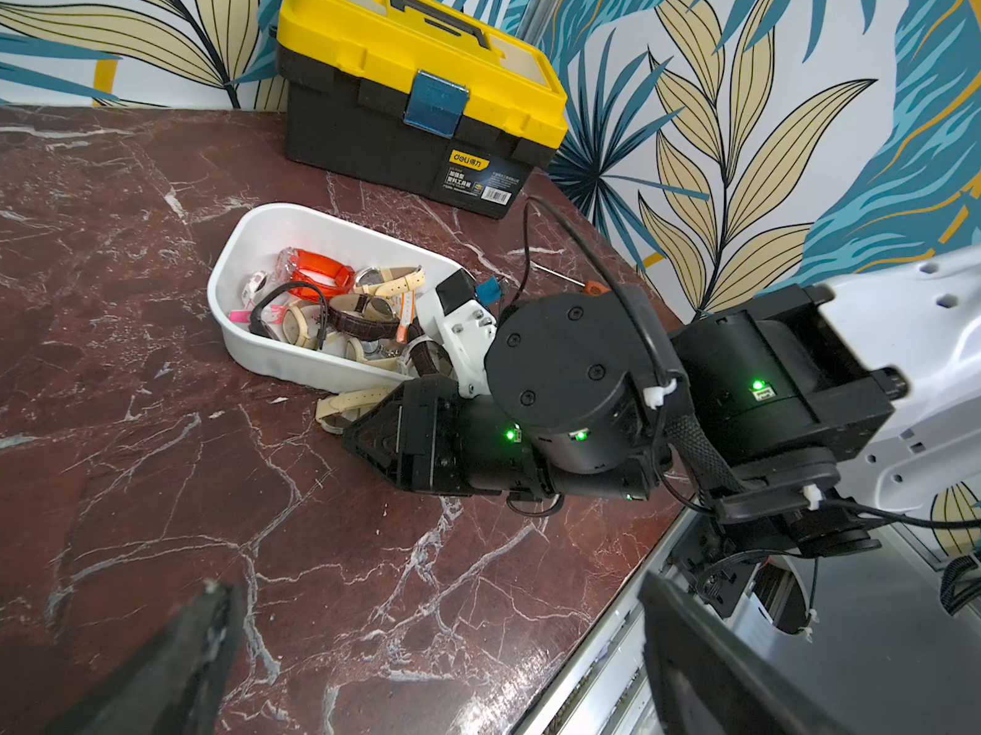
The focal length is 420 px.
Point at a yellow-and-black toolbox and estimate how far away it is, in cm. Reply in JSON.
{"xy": [419, 102], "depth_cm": 49.0}
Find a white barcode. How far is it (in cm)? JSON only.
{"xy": [496, 195], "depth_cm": 61.7}
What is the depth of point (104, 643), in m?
0.247
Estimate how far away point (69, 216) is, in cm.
38.8
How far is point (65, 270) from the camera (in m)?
0.359
